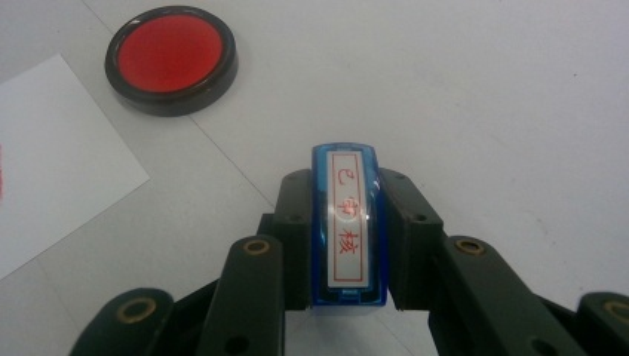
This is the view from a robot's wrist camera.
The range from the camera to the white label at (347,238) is 86 mm.
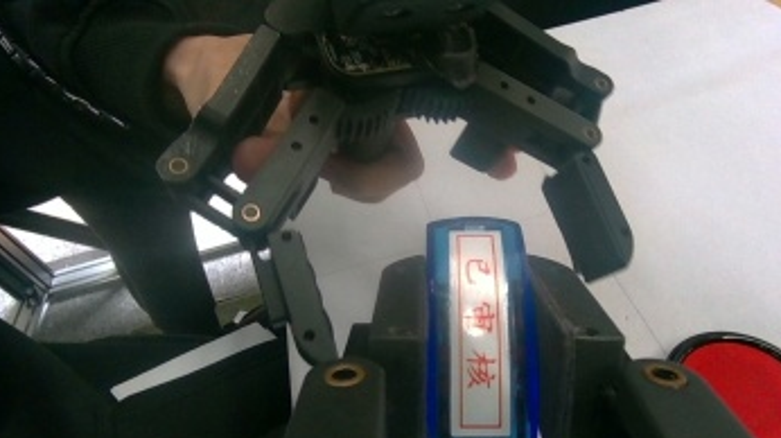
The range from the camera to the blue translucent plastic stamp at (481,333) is 90 mm.
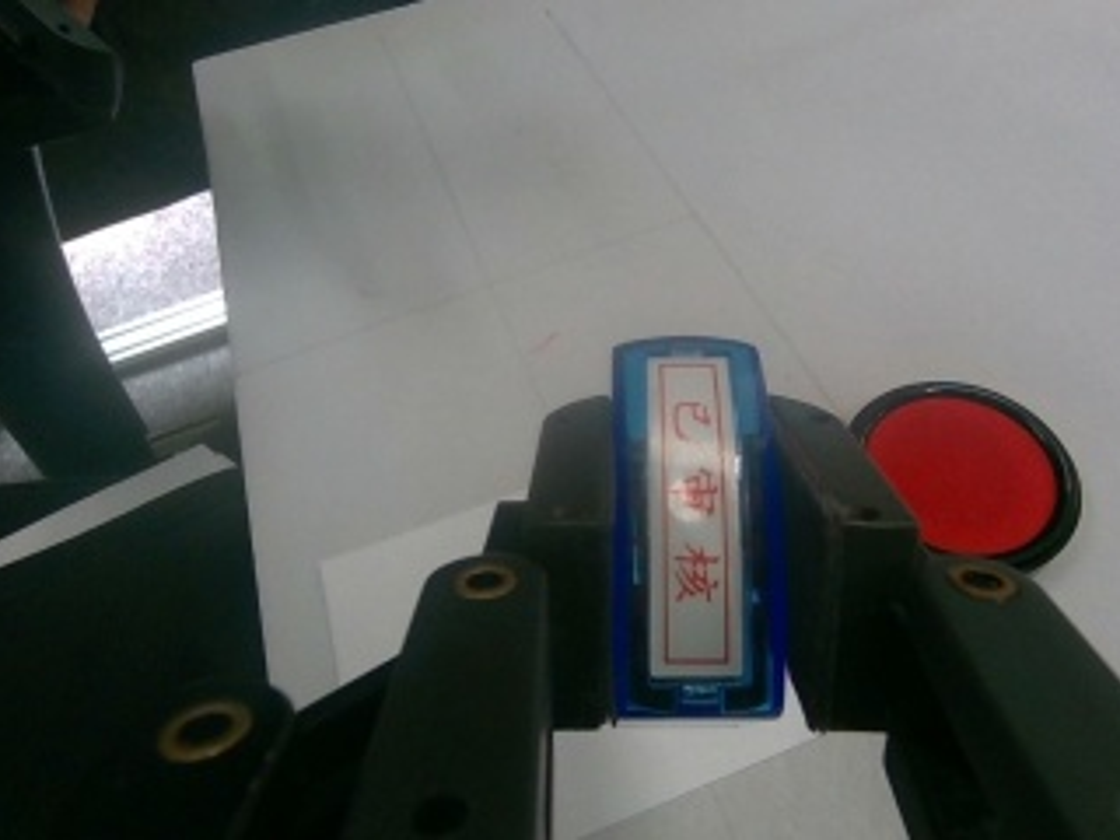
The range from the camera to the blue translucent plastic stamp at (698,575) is 88 mm.
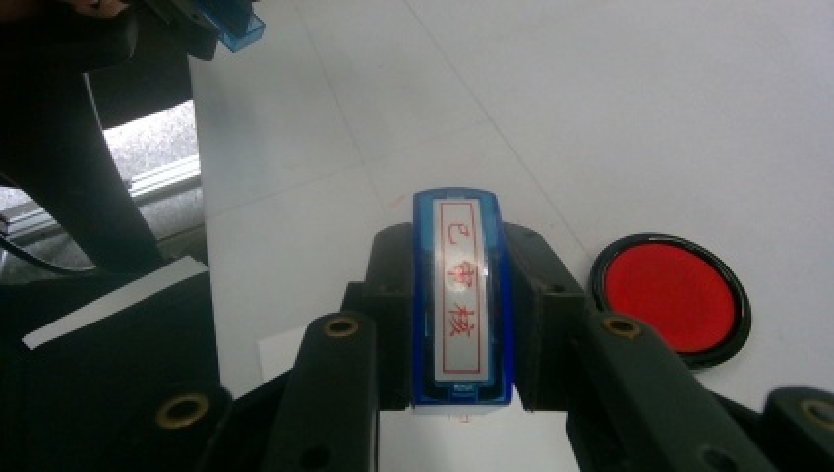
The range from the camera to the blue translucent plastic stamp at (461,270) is 89 mm.
